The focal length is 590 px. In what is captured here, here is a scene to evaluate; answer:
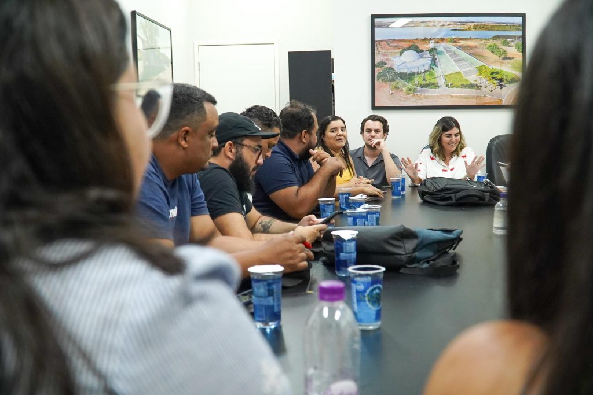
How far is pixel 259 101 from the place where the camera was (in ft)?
23.5

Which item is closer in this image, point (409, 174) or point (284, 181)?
point (284, 181)

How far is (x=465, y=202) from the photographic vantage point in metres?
3.51

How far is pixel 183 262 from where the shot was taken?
1.87 feet

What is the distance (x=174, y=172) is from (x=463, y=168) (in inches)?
143

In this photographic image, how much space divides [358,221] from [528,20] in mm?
4100

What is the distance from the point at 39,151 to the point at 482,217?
2827mm

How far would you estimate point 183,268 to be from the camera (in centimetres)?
56

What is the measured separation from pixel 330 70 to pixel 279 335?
5200mm

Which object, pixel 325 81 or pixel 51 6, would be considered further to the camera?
pixel 325 81

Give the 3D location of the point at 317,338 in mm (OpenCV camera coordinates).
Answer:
(41, 281, 1173)

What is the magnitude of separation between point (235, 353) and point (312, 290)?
46.0 inches

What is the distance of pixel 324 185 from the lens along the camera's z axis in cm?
345

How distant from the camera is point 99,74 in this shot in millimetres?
567

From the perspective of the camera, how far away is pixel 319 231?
2305 mm

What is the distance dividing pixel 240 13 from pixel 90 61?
689 cm

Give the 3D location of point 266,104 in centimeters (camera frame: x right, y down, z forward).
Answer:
(-37, -112, 712)

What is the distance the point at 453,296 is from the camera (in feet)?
5.40

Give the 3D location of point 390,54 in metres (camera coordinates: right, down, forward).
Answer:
(0.92, -1.40, 5.74)

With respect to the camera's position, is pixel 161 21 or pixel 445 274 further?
pixel 161 21

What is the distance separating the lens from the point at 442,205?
11.7ft

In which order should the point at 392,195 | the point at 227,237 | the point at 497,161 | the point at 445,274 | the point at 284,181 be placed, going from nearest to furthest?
the point at 445,274 < the point at 227,237 < the point at 284,181 < the point at 392,195 < the point at 497,161

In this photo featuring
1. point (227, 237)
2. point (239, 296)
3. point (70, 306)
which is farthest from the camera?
point (227, 237)
